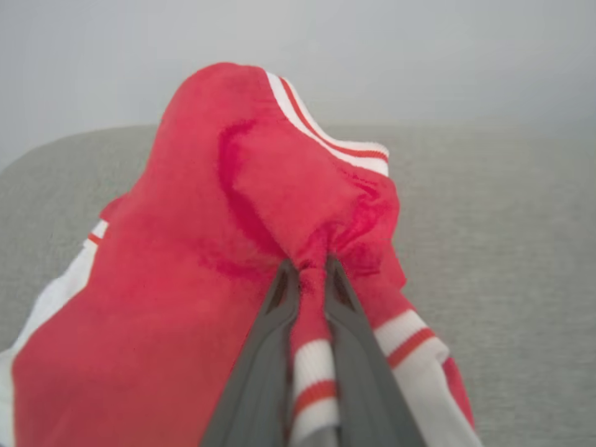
Estimate how far pixel (553,390) lies from pixel (477,221) in the physical scene. I need it in meters.
0.099 meters
how far away is pixel (477,221) from the camera in this shot
I need it in meters.
0.193 meters
Calculate the distance from pixel (547,343) to pixel (582,98). I need it in meters.
0.293 meters
Looking at this photo, what's the depth of pixel (582,98)? I need it in meters.
0.291 meters
How far is pixel (475,40) located from pixel (462,349)? I need it in meters.
0.272 meters
Okay, pixel (547,343) versus pixel (475,40): which one's closer to the camera?
Pixel (547,343)
